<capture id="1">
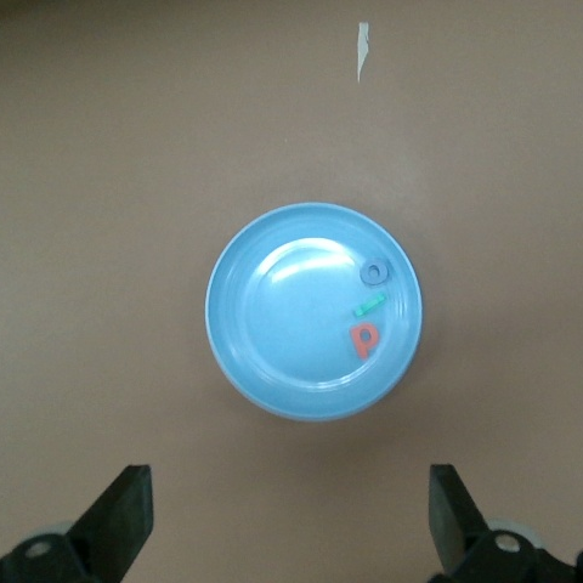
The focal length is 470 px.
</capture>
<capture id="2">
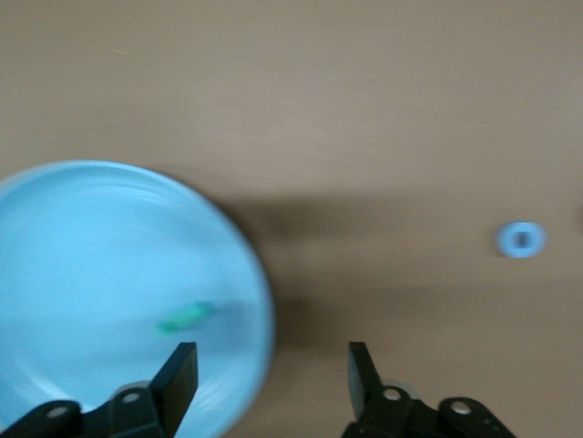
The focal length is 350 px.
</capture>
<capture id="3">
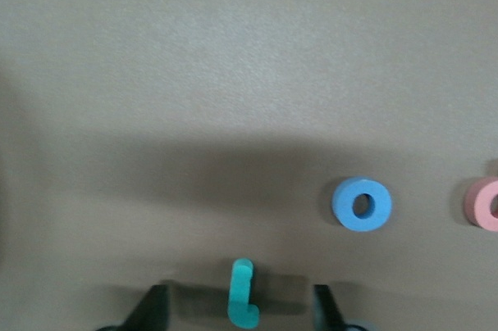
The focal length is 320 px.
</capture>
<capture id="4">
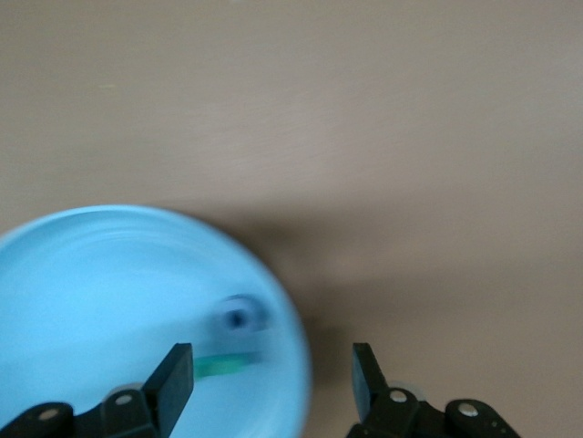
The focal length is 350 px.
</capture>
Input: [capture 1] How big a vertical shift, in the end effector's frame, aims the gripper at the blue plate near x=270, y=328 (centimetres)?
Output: 0.7 cm up.
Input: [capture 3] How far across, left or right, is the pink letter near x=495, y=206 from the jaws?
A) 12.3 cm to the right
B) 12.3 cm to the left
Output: A) 12.3 cm to the right
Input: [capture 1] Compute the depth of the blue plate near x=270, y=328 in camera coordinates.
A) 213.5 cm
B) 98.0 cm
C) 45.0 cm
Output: C) 45.0 cm
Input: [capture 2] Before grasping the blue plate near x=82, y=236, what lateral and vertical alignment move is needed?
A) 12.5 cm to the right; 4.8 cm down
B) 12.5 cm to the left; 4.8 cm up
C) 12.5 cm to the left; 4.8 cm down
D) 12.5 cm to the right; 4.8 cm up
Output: B) 12.5 cm to the left; 4.8 cm up
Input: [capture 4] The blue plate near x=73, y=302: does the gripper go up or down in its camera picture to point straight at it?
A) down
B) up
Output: B) up
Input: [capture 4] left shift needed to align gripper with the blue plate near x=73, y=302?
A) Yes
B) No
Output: A) Yes
